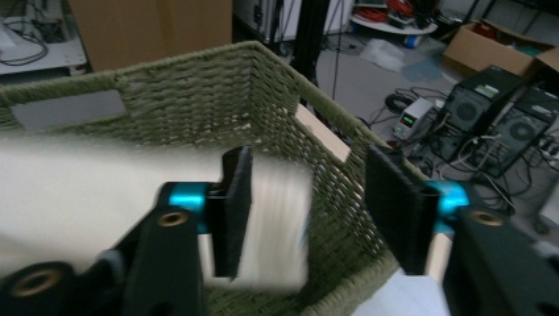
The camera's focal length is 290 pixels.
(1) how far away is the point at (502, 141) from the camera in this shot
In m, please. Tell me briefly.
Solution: Close to 1.27m.
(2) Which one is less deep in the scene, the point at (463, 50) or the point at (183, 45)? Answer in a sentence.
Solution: It looks like the point at (183, 45) is nearer.
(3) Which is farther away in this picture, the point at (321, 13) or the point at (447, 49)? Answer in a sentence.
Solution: The more distant is the point at (447, 49).
